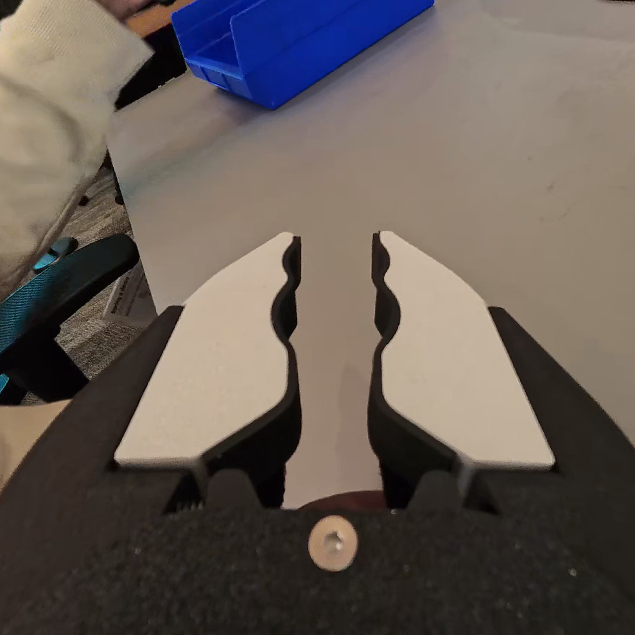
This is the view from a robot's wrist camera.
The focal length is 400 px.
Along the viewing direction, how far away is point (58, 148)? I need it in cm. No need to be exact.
About 37 cm.
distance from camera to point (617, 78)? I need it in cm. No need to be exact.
26 cm, roughly.
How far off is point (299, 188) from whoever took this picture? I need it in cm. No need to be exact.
It's 32 cm away.
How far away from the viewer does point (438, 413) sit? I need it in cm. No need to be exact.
Its depth is about 7 cm.
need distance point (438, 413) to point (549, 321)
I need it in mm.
That's roughly 144 mm.
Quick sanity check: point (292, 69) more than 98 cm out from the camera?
no
